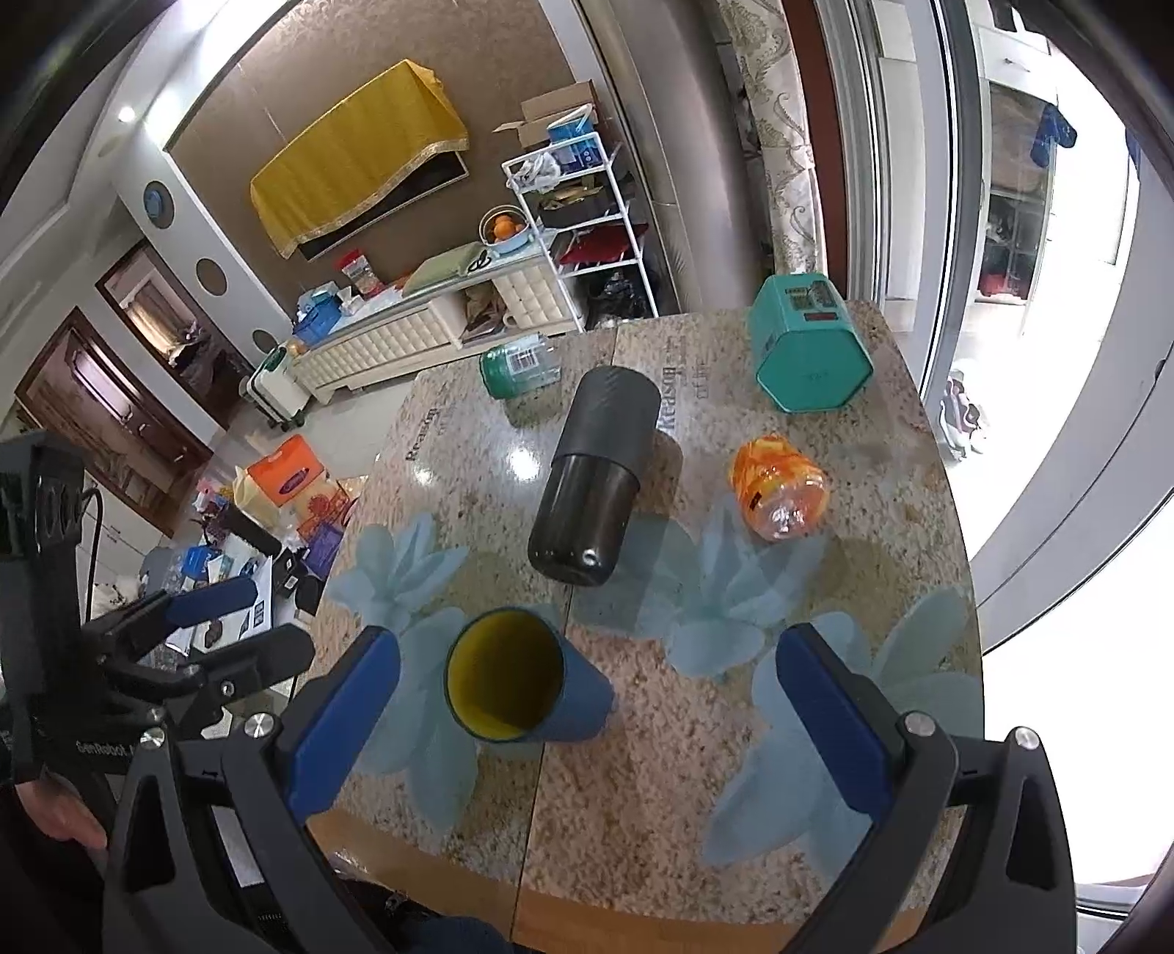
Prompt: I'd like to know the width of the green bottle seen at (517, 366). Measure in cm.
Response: I'd estimate 6.1 centimetres.

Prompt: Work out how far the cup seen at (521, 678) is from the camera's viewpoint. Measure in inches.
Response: Roughly 11.2 inches from the viewpoint.

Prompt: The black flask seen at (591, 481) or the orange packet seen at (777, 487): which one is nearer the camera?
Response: Going with the orange packet.

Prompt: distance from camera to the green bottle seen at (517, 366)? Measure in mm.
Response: It's 480 millimetres away.

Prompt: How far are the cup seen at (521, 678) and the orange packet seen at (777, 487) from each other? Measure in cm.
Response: That's roughly 21.4 centimetres.

